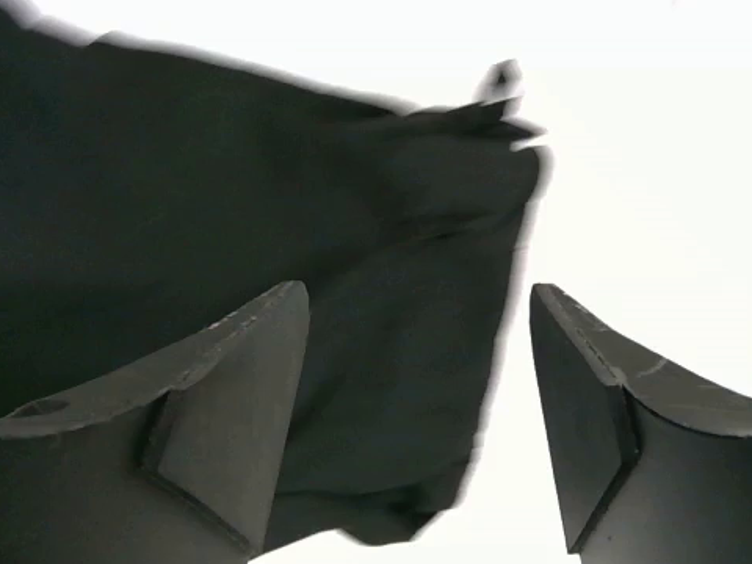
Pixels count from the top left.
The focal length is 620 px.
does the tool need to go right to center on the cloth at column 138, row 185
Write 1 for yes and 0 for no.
0
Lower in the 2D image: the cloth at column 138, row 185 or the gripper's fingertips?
the gripper's fingertips
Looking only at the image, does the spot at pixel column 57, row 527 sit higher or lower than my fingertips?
lower
